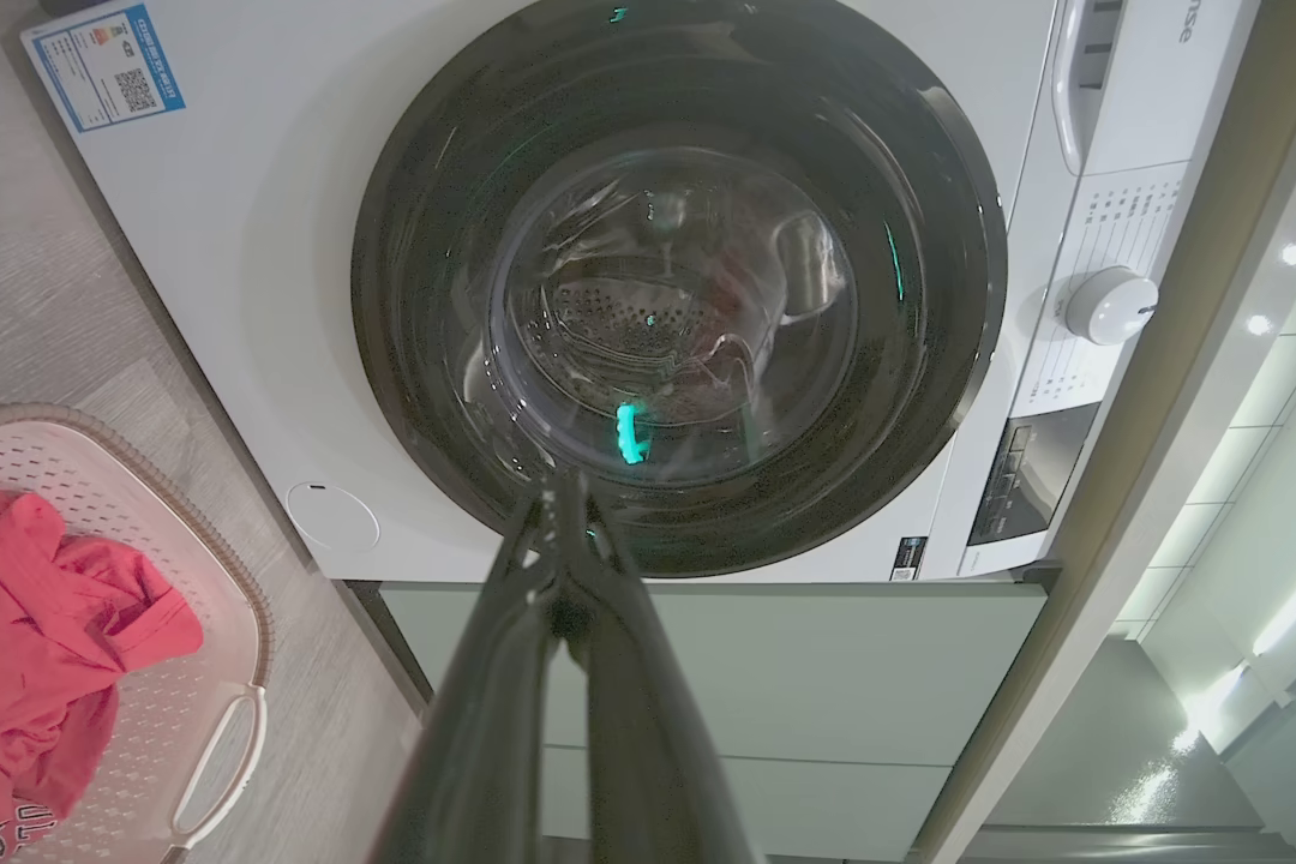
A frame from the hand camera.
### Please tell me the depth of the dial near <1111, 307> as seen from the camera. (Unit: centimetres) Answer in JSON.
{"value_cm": 39.7}

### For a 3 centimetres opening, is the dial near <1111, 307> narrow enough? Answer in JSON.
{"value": false}

